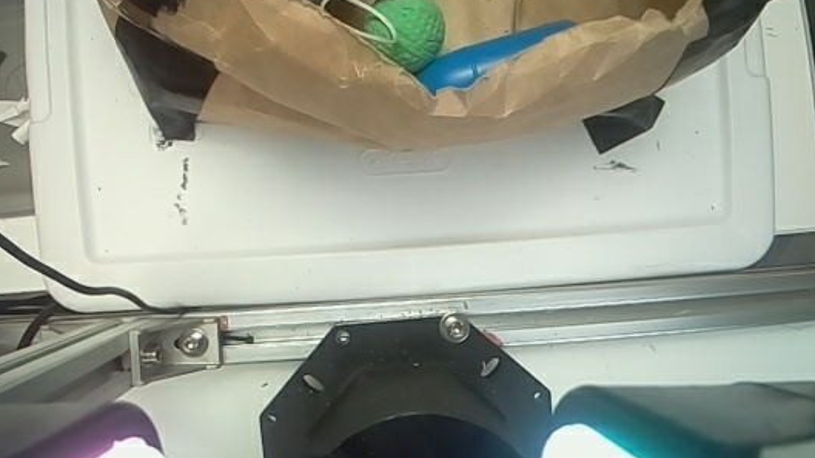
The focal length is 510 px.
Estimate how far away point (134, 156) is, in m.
0.307
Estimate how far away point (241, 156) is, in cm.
30.0
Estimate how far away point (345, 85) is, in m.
0.158
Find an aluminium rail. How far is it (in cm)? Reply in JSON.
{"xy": [285, 330], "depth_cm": 30.5}
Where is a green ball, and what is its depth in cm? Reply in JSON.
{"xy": [409, 26], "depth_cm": 24.2}
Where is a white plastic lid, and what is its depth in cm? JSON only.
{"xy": [409, 212], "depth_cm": 29.1}
